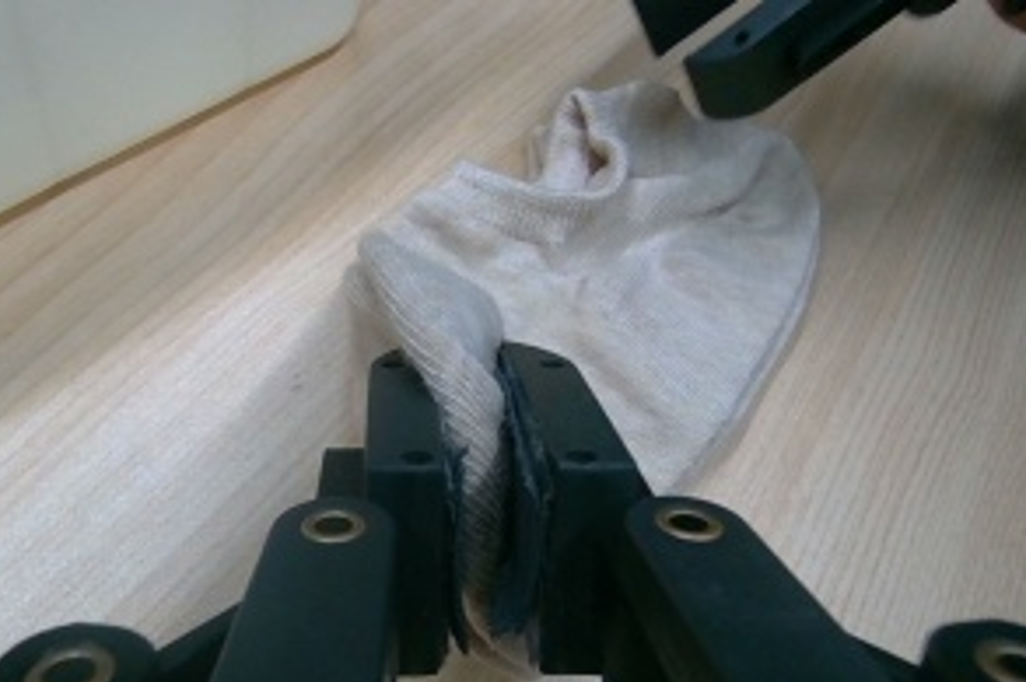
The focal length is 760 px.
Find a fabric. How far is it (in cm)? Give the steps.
Location: (628, 260)
Edges: (427, 192), (705, 458)
Apparent size = sqrt((705 - 427)**2 + (458 - 192)**2) = 385 px
Real size ~ 8.7 cm
Depth = focal length * real size / apparent size = 760 * 8.7 / 385 = 17.2 cm
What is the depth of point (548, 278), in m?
0.18
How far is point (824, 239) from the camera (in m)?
0.21
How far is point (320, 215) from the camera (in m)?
0.19
